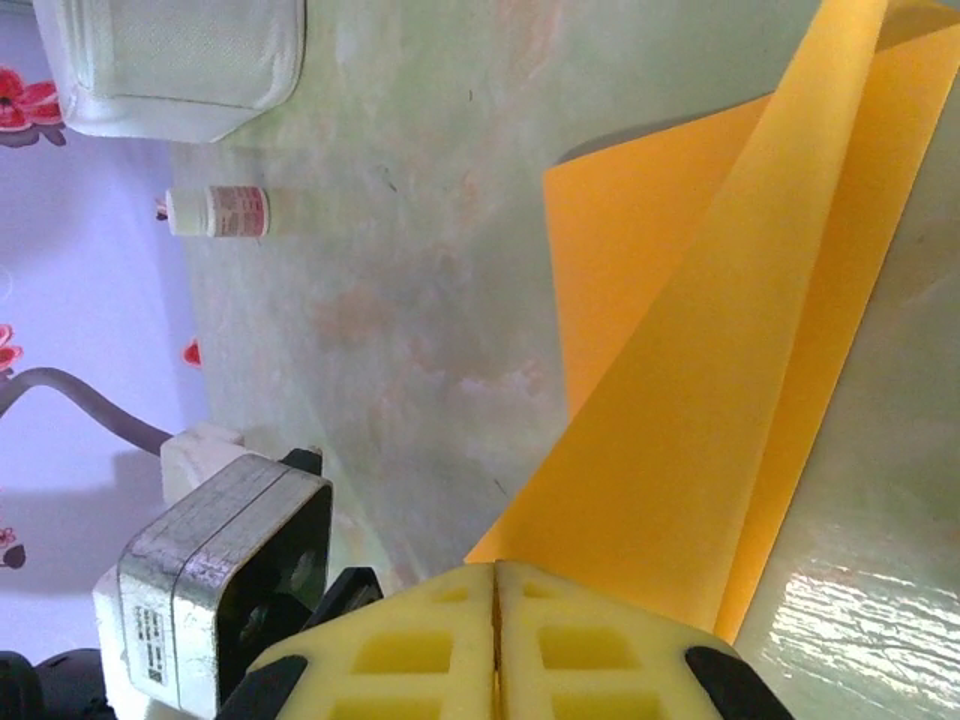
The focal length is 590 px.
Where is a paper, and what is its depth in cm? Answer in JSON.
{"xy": [717, 240], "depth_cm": 8.9}
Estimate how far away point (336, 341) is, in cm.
27.9
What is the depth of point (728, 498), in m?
0.10
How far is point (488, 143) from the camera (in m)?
0.16
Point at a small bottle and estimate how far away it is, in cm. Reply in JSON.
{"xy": [221, 210], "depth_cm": 32.5}
